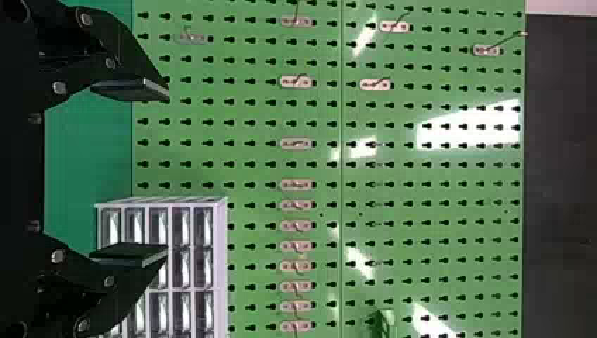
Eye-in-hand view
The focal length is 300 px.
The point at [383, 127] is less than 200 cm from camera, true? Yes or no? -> yes
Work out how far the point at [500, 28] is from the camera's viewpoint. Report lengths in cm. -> about 79.8 cm
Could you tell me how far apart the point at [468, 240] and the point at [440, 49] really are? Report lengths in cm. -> about 50.2 cm
